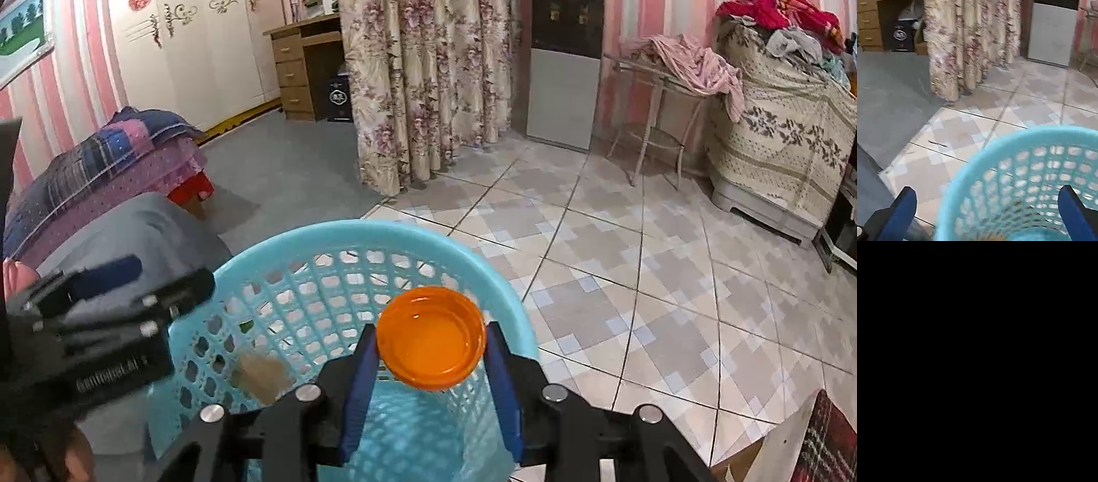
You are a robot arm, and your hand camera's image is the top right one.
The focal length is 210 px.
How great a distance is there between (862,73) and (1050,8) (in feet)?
5.274

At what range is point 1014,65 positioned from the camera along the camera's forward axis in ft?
5.351

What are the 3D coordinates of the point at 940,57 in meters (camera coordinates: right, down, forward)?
(-0.172, -0.295, 0.966)

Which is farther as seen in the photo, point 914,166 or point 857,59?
point 857,59

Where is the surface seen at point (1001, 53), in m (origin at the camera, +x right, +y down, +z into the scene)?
(0.163, -0.462, 1.403)

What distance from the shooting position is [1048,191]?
11.50 inches

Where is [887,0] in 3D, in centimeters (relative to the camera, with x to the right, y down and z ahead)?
(-90.6, -121.6, 176.1)

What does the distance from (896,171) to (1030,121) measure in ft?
2.233

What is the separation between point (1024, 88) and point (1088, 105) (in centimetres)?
42.4

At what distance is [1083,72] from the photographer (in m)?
1.586

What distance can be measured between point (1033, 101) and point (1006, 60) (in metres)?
0.413

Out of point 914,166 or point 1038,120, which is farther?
point 1038,120

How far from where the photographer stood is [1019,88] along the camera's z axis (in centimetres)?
133.8

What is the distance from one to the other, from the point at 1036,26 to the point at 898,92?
1.140m

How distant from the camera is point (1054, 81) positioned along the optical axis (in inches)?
56.04

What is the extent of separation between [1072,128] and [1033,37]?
1.539 meters

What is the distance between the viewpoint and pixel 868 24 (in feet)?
6.130

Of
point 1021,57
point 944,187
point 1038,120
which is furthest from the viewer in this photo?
point 1021,57

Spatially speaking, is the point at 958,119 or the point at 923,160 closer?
the point at 923,160

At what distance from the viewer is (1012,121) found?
1067mm

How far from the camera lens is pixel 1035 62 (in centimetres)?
169.5

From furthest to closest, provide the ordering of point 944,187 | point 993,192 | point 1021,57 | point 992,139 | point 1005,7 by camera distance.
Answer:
point 1021,57 > point 1005,7 > point 992,139 > point 944,187 > point 993,192

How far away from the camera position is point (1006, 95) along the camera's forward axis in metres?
1.262
